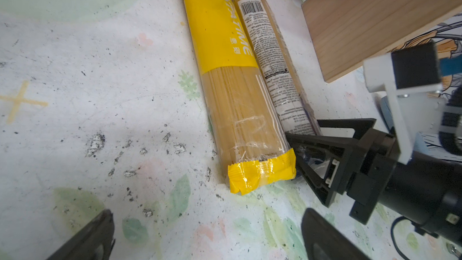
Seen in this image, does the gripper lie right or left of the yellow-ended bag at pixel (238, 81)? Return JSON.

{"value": "left"}

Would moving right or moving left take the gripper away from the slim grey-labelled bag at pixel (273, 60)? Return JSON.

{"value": "left"}

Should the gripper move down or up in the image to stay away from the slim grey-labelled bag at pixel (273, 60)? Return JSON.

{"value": "down"}

